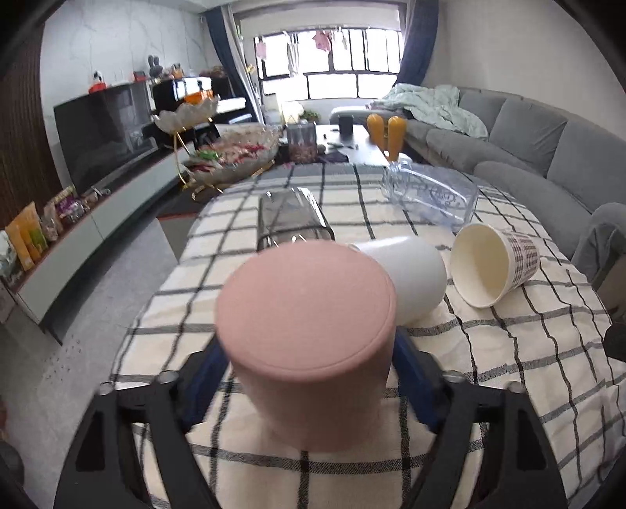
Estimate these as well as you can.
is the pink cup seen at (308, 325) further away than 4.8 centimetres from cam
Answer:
Yes
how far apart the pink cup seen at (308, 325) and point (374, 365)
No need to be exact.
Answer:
Approx. 2 centimetres
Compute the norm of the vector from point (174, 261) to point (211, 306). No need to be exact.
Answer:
Approx. 107 centimetres
